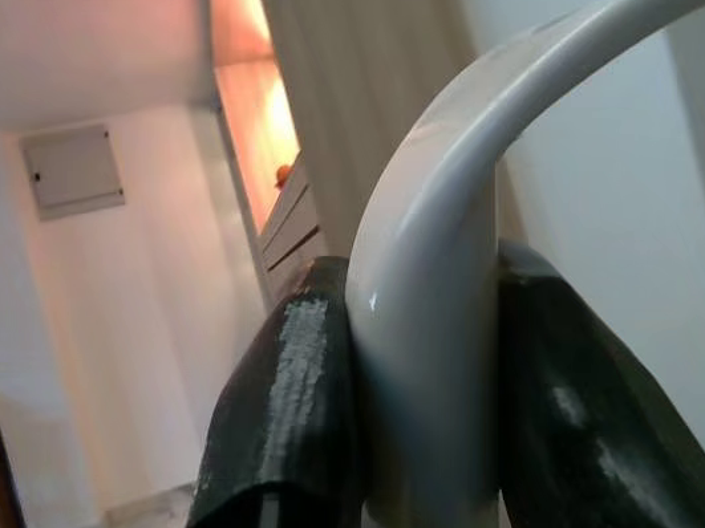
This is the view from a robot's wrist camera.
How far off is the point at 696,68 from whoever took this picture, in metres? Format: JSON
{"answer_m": 0.817}
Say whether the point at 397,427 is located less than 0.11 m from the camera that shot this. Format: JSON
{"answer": true}
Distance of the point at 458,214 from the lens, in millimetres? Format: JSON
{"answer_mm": 63}
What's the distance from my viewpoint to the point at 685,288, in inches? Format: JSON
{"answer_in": 32.4}
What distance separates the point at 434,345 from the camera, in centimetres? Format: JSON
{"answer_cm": 6.3}
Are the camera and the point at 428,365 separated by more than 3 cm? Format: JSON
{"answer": true}
